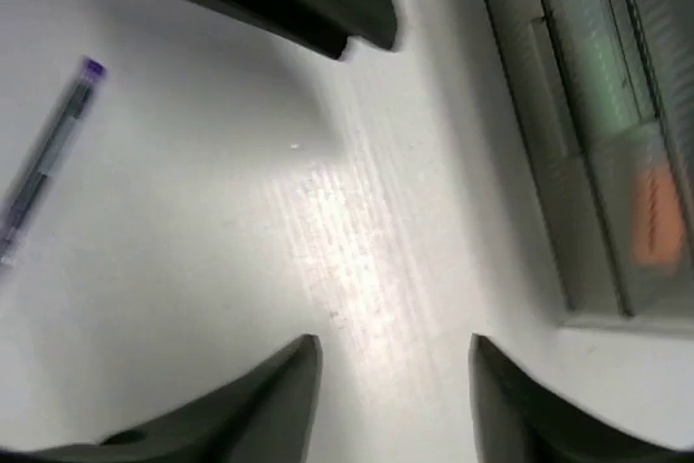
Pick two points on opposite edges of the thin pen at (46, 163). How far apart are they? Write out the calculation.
True span: about 1.4 cm
Endpoints: (28, 154), (57, 169)
Span in pixels = sqrt((57 - 28)^2 + (169 - 154)^2) = 33 px
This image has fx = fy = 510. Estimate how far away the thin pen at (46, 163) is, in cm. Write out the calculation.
Distance = focal length * true span / span in pixels = 510 * 1.4 / 33 = 21.6 cm
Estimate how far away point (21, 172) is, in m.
0.232
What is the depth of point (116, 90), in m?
0.243
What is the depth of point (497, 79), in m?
0.297
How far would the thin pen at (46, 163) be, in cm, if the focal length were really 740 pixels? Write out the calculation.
Distance = focal length * true span / span in pixels = 740 * 1.4 / 33 = 31.4 cm
